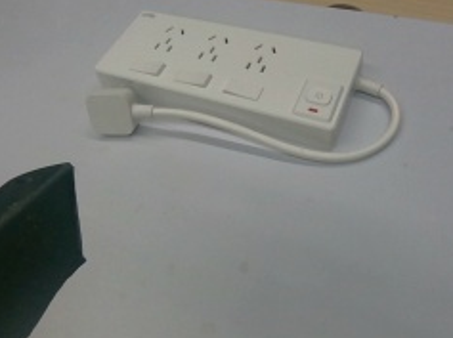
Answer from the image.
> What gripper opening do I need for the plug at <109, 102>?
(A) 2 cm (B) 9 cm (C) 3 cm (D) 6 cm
(C)
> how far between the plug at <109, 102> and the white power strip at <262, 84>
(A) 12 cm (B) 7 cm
(A)
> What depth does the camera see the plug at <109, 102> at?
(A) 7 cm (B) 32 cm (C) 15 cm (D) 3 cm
(B)
